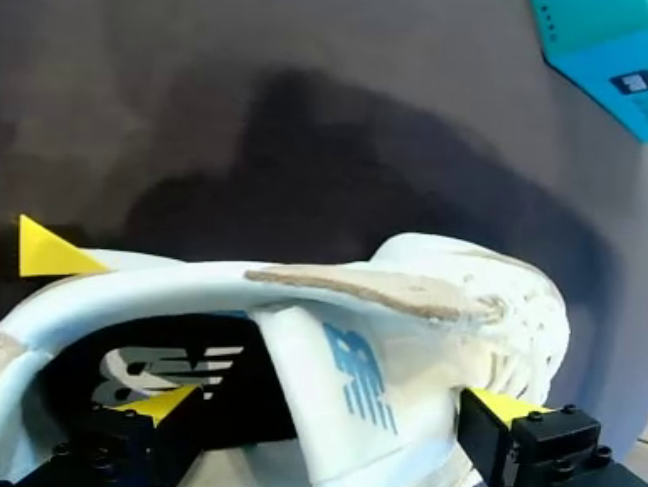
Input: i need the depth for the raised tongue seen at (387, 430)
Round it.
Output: 7 centimetres
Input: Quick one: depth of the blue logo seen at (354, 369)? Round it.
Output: 7 centimetres
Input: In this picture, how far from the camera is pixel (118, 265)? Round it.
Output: 13 centimetres
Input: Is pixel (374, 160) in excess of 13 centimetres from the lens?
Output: yes
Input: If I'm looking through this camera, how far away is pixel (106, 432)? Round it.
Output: 6 centimetres
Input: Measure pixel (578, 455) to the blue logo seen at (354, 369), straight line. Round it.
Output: 6 centimetres
